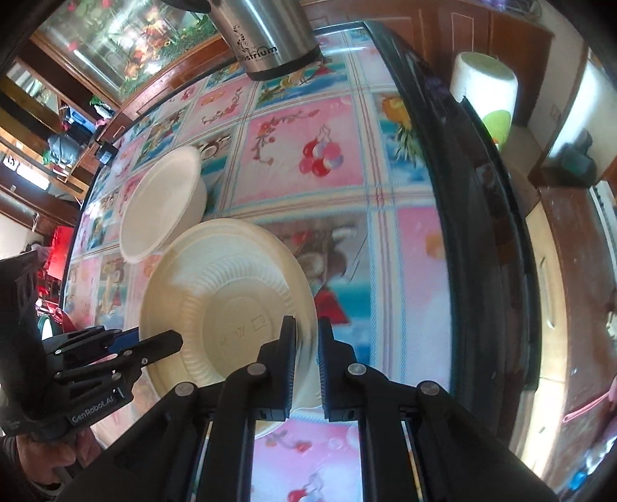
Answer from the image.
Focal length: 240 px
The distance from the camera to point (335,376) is 3.1 in.
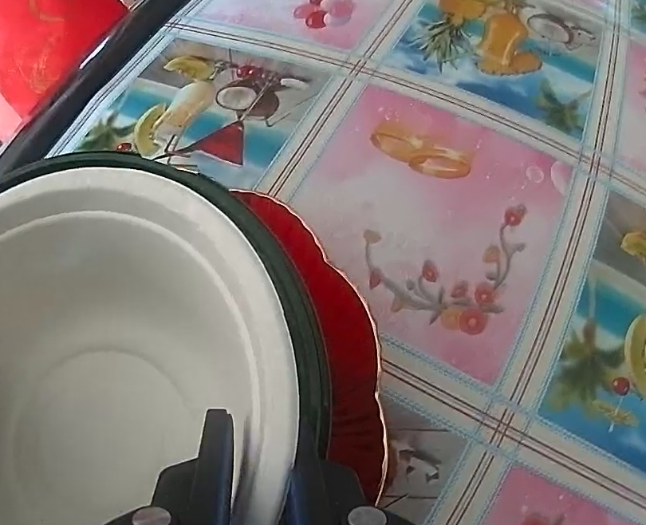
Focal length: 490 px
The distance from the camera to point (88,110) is 11.1 in.
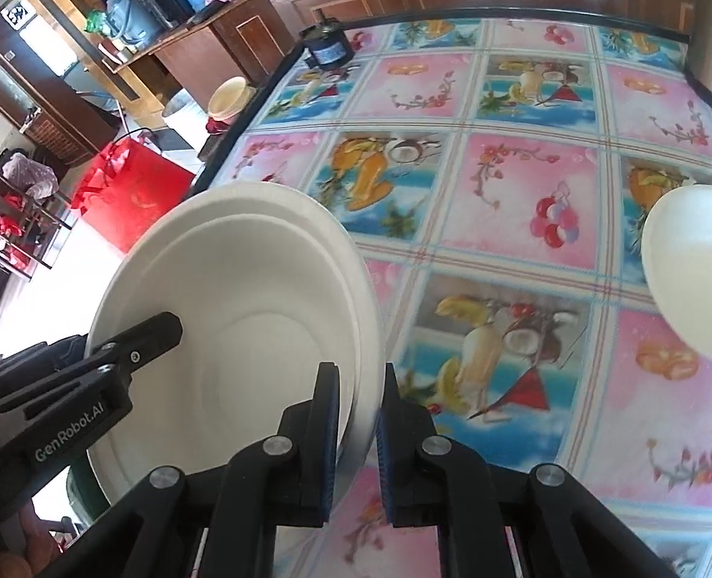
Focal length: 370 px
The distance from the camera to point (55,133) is 103.8 in.
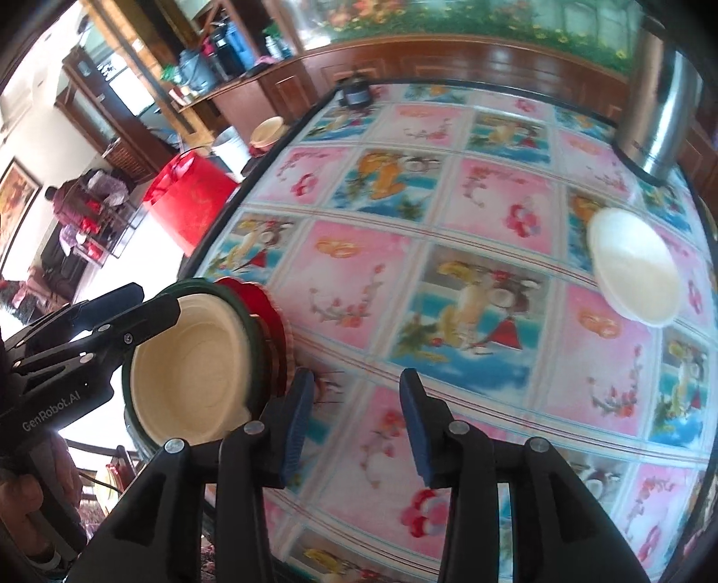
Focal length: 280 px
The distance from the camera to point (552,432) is 6.5 in.
